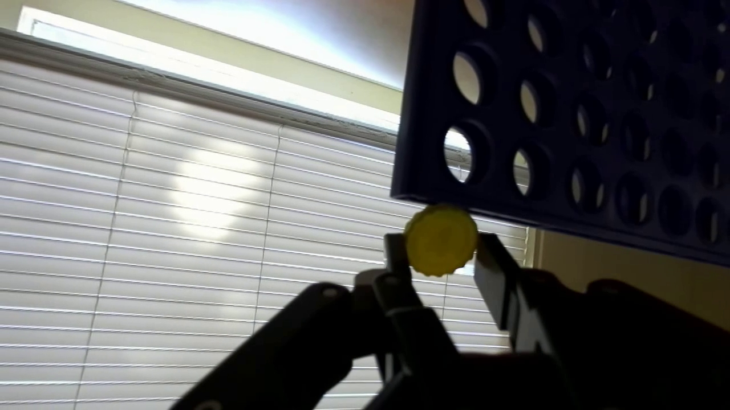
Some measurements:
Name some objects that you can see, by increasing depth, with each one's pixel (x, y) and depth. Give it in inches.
- dark blue perforated rack: [602, 120], 7.8 in
- white window blind: [145, 237], 21.3 in

